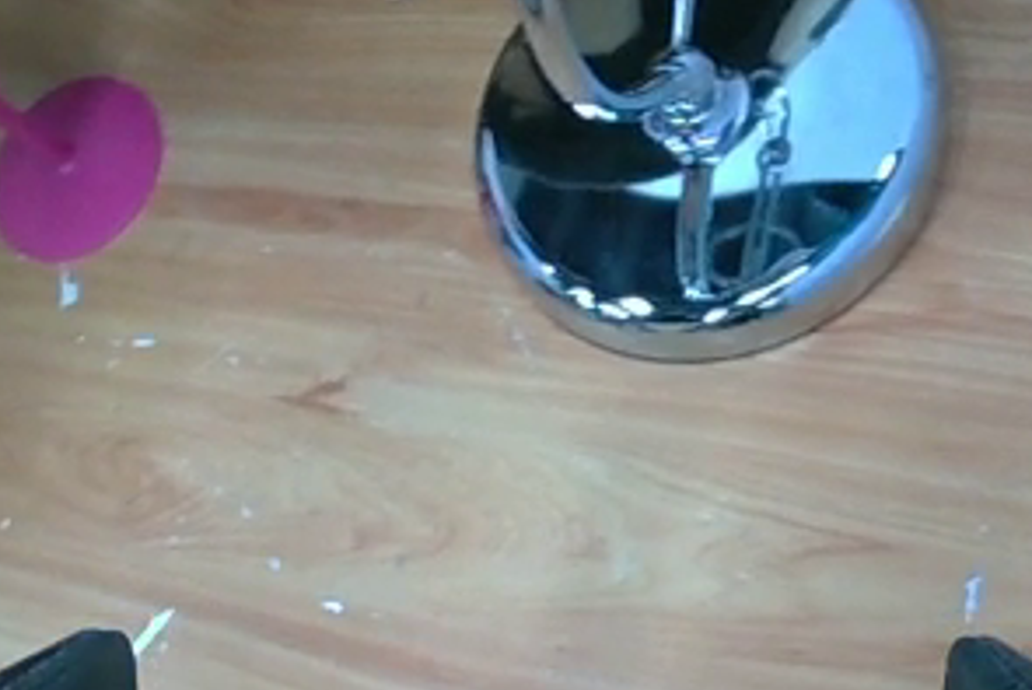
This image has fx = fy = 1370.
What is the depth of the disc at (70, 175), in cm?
50.9
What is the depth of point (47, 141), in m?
0.489
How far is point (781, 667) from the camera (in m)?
0.379
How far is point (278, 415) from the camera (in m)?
0.449
